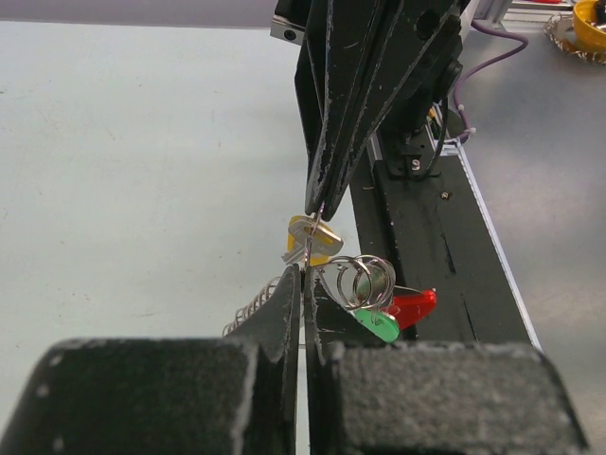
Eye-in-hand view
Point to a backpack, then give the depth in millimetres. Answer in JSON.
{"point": null, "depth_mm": null}
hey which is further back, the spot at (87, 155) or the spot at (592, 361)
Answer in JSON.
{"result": "spot at (87, 155)"}
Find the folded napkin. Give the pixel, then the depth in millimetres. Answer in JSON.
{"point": null, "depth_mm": null}
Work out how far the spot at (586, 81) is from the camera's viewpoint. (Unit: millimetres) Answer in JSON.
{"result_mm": 633}
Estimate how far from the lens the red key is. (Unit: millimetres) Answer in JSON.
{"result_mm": 195}
